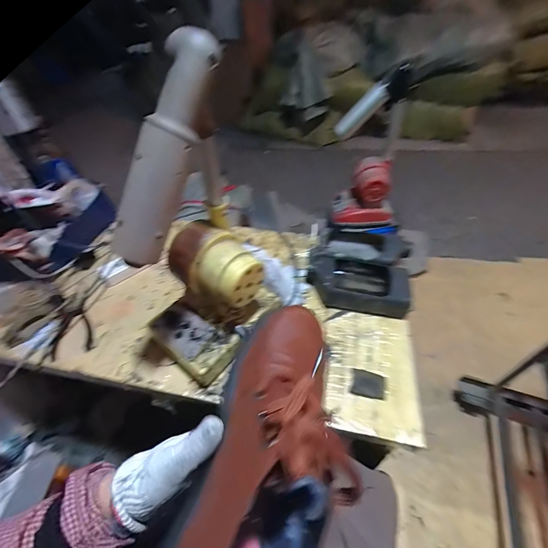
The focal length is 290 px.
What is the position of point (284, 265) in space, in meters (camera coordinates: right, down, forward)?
(0.026, -0.022, 0.718)

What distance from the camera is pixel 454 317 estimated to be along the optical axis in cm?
130.7

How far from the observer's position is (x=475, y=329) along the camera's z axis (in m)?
1.271

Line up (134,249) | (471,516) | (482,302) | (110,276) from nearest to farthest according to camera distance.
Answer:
(134,249) < (110,276) < (471,516) < (482,302)

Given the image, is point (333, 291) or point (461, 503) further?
point (461, 503)

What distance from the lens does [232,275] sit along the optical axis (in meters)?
0.462

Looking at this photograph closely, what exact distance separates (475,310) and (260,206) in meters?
1.132

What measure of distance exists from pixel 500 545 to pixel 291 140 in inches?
92.92

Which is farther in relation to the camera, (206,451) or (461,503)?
(461,503)

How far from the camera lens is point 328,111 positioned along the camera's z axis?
2.091 m

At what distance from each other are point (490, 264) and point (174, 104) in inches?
58.09

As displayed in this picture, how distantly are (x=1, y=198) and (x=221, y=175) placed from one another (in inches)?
50.93

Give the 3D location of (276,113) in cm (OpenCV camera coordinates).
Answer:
(1.7, -113.9, 205.4)

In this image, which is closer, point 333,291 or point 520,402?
point 333,291

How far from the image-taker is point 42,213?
742 mm

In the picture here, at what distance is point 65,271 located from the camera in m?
0.716

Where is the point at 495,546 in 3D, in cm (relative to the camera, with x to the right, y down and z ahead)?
(54.5, 67.2, 71.6)

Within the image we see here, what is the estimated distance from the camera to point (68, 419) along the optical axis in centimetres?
91.0

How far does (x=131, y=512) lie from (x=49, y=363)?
0.441 m

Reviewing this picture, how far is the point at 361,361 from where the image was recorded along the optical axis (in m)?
0.559

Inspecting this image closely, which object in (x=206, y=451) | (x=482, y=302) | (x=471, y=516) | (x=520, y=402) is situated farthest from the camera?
(x=482, y=302)

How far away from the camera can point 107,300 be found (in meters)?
0.670

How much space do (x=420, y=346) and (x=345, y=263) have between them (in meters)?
0.848
